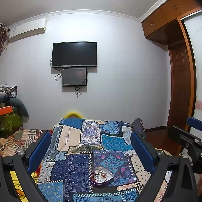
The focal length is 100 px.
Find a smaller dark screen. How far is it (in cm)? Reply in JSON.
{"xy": [74, 77], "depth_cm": 149.5}
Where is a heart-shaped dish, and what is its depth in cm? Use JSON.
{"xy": [102, 177], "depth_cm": 33.1}
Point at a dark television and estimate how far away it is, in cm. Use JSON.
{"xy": [74, 54], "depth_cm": 143.0}
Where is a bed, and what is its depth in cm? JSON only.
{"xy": [74, 142], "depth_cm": 73.7}
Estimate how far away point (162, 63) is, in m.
1.665
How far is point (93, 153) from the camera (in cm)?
51.0
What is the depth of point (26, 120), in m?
1.607
